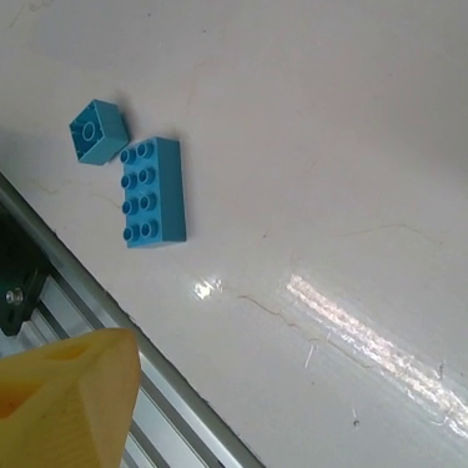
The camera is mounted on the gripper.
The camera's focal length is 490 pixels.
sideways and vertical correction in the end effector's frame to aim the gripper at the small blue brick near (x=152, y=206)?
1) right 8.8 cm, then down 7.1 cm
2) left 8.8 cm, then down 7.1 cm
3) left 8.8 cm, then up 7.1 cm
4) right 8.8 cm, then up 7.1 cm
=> 2
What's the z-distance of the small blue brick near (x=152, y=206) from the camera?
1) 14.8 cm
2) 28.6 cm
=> 2
